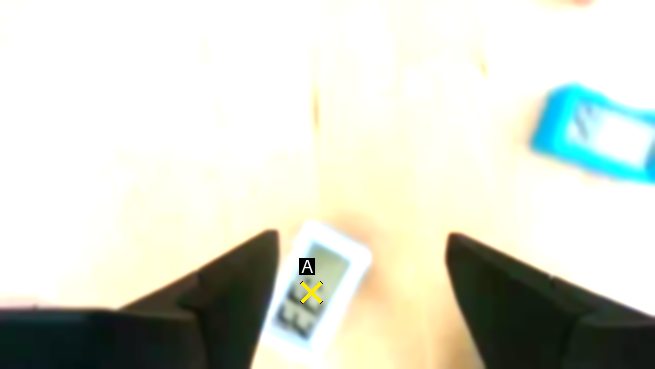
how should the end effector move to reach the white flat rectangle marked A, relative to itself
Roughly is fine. left: 20mm / down: 51mm / forward: 41mm
